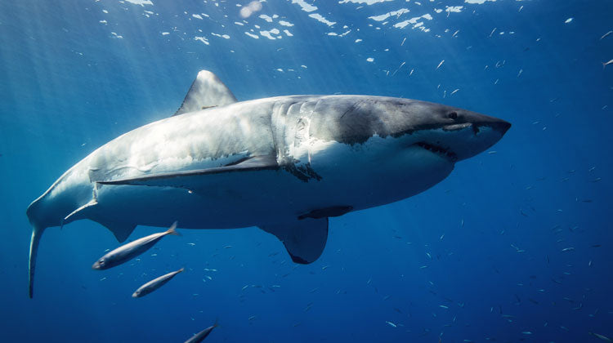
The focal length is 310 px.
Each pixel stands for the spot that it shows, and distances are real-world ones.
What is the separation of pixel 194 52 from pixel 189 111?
57.9 ft

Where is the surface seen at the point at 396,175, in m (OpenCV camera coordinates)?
(0.63, 0.03, 2.17)

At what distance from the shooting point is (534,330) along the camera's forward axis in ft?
97.2

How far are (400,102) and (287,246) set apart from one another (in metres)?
2.70

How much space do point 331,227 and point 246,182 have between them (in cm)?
7205

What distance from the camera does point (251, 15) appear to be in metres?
16.4

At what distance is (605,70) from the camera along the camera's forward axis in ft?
78.2

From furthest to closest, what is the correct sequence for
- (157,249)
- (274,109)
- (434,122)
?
(157,249)
(274,109)
(434,122)

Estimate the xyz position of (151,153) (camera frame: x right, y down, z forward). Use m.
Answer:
(-1.64, -0.19, 3.32)

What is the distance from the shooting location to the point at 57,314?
4219 centimetres

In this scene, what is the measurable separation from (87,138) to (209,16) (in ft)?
86.4

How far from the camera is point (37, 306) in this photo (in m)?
41.6

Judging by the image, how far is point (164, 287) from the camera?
77375 mm

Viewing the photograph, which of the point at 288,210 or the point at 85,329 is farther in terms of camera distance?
the point at 85,329

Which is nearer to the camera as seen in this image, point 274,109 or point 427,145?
point 427,145

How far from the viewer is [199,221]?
3.40 metres

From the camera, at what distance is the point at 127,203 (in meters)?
3.47

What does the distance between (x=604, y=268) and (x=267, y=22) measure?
66.3 m

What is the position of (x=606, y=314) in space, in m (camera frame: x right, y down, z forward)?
(29.67, 14.17, 30.98)

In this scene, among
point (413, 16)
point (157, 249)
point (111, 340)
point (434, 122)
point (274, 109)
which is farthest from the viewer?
point (111, 340)

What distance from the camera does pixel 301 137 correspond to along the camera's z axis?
2357 millimetres

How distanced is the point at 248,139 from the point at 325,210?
896 millimetres

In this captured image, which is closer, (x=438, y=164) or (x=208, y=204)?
(x=438, y=164)
